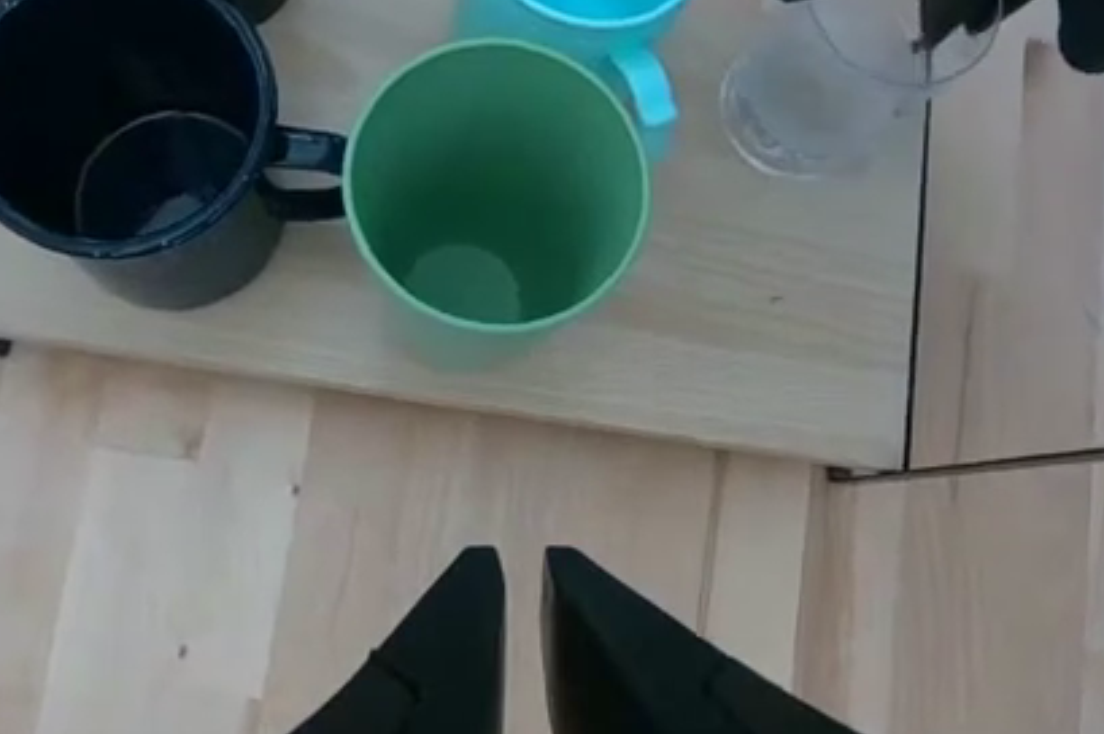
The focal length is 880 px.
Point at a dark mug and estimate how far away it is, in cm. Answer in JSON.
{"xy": [117, 136], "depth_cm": 35.6}
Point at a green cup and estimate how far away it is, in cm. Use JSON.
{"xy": [495, 174], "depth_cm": 31.0}
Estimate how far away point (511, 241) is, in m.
0.35
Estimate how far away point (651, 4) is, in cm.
32.4
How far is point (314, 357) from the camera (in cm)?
35.6
